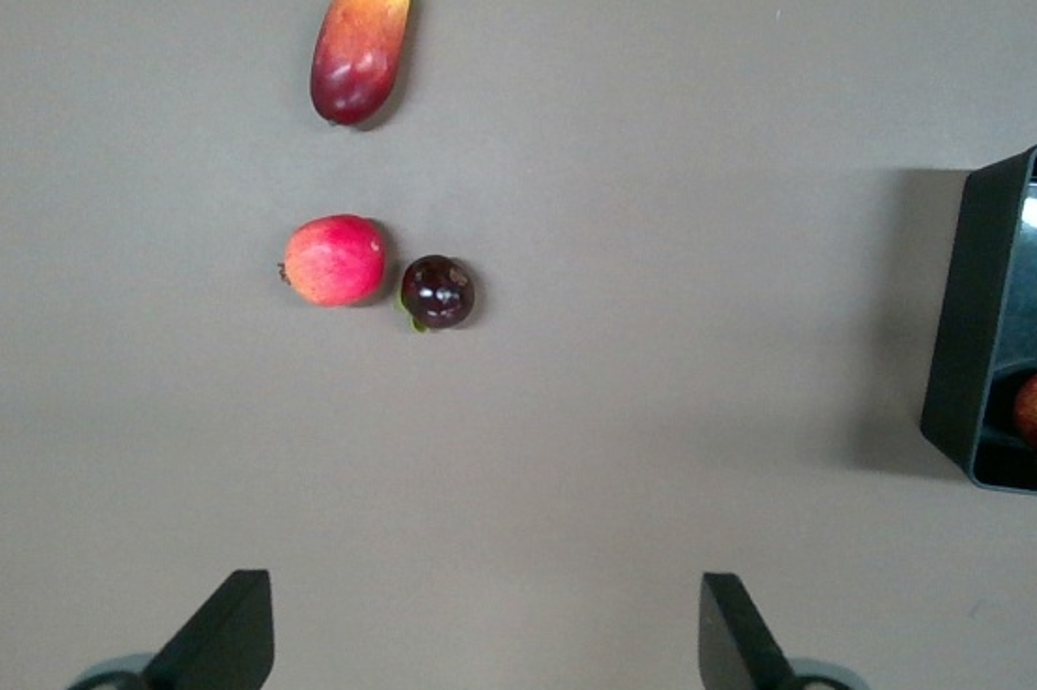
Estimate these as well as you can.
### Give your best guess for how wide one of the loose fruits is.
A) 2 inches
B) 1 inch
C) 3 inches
C

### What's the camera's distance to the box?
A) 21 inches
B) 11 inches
A

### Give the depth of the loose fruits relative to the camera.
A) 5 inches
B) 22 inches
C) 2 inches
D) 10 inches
B

